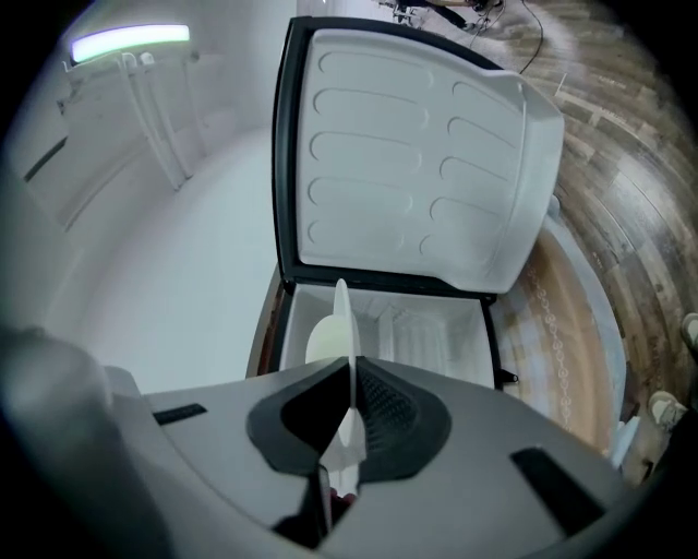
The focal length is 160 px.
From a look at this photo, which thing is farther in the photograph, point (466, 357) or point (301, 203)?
point (466, 357)

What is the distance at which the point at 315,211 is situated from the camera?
0.699 ft

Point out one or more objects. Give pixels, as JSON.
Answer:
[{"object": "block", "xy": [319, 342]}, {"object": "plate", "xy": [340, 311]}]

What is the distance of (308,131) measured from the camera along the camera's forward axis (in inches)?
6.12

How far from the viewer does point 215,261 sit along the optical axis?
61.5 centimetres

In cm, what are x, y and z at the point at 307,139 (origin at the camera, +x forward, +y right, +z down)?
(16.1, -5.3, -16.9)

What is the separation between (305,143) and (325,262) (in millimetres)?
166

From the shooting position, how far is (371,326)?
1.550 feet

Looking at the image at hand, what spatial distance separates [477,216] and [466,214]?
21 mm

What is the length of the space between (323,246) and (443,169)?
0.199 metres

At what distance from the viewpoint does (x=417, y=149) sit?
165 millimetres

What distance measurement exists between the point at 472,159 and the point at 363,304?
0.313 metres

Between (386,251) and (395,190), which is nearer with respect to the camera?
(395,190)

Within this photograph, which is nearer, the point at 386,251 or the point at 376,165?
the point at 376,165

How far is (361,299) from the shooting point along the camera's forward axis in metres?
0.327

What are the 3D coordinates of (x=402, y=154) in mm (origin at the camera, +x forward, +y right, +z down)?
(170, 65, -154)

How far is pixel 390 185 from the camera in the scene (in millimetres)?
194

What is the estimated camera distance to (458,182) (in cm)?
18.5
